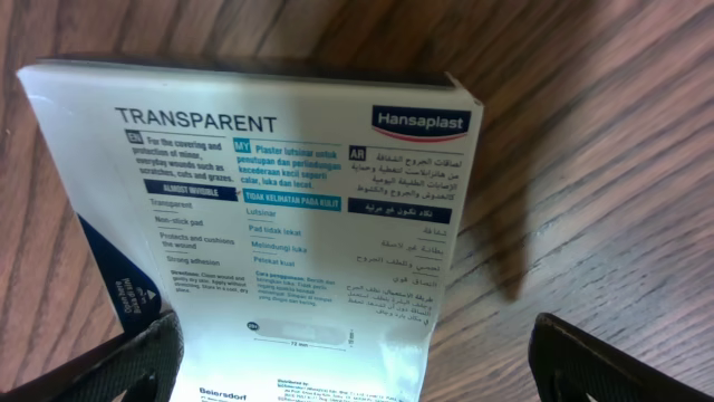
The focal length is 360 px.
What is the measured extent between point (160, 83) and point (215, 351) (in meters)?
0.08

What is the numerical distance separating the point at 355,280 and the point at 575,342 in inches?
1.95

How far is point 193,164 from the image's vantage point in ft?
0.26

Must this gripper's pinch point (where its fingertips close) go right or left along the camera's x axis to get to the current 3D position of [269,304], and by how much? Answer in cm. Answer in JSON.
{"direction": "left", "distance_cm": 2.3}

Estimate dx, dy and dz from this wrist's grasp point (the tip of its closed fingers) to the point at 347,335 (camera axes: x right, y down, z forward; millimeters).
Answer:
(-2, 3, 5)

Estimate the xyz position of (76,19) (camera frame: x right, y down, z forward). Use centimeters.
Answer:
(-6.0, -3.9, 7.8)

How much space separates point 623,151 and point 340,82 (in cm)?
6.7

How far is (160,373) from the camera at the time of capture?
85mm

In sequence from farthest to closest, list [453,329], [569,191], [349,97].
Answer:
[453,329] > [569,191] > [349,97]

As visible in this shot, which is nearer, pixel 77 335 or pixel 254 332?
pixel 254 332

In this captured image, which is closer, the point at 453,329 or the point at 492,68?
the point at 492,68

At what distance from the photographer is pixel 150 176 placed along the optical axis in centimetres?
8.2

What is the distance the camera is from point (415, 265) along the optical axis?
8.5cm

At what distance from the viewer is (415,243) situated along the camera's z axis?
0.08m

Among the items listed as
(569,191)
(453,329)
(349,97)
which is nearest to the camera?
(349,97)

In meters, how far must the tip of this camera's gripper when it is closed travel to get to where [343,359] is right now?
0.02

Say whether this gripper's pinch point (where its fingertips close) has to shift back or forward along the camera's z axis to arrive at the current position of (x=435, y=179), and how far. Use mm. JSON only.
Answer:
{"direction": "back", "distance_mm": 21}

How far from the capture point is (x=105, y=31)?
0.08m

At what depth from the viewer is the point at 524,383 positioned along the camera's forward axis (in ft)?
0.40

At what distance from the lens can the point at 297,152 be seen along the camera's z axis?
7.4 cm

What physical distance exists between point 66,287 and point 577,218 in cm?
15.5

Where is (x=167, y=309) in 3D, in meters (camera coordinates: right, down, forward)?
(-0.053, 0.032, 0.103)

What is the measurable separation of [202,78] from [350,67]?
0.03 meters

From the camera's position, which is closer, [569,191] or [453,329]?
[569,191]

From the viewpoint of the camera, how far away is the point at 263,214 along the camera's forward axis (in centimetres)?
8.3

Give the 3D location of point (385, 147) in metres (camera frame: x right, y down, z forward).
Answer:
(0.006, -0.010, 0.072)

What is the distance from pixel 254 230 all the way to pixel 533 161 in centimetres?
6.8
